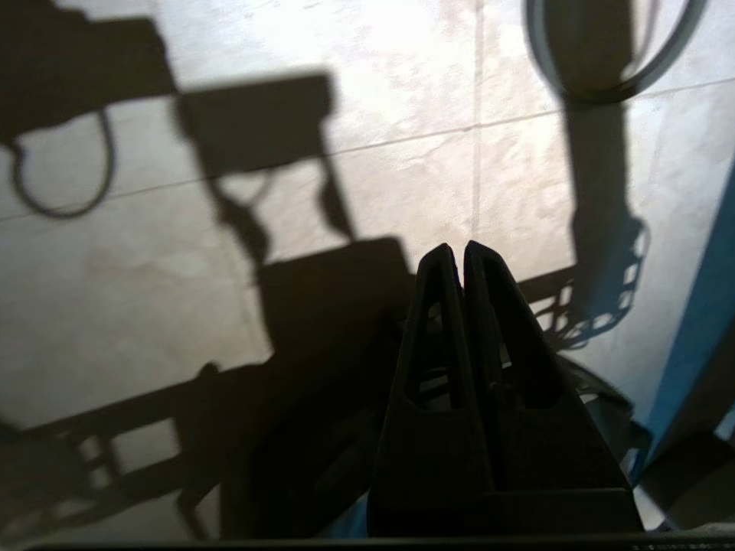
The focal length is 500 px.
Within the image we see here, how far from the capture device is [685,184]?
722 millimetres

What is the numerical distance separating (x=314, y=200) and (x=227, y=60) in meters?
0.161

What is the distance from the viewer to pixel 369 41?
1.592 ft

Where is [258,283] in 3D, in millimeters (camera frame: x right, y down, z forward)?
(-123, 9, 582)

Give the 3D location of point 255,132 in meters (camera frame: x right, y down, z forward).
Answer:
(-0.108, -0.140, 0.497)

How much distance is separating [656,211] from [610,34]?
11.84 inches

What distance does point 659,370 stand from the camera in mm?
975

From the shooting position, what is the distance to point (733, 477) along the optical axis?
3.476 ft

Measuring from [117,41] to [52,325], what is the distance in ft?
0.943

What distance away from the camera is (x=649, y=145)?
26.03 inches

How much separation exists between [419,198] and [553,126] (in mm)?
190

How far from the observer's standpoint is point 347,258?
1.984ft

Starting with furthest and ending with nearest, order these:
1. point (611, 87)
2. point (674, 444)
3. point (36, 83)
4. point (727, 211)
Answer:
point (674, 444) > point (727, 211) > point (611, 87) > point (36, 83)

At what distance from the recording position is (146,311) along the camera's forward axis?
556 mm

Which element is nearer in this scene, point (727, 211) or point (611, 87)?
point (611, 87)

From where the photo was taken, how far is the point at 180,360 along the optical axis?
0.599 meters

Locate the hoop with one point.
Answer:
(599,99)

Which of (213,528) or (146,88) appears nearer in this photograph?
(146,88)
